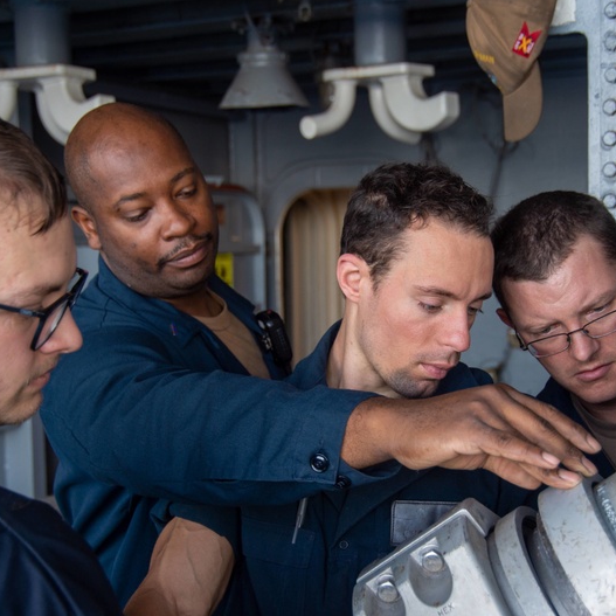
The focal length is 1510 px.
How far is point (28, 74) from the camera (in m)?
2.547
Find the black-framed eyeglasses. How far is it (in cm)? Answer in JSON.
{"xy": [42, 316], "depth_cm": 99.8}
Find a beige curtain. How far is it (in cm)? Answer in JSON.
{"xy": [312, 267], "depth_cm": 416.9}
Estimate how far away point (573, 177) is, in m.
3.584
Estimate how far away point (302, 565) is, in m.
1.368
